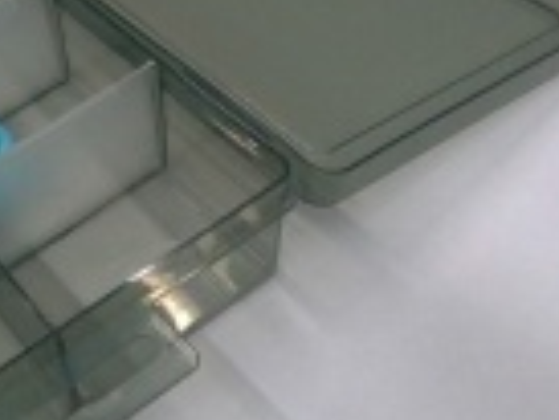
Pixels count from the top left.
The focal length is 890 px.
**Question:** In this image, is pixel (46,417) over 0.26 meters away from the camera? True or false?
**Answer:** False.

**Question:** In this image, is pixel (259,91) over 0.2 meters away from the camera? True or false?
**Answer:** True.

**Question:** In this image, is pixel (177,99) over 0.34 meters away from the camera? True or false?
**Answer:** False.

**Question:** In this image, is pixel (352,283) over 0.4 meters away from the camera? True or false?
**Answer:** False.

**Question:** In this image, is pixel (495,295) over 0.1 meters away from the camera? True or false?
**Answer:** True.

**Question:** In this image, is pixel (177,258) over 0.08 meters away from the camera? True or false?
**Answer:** True.

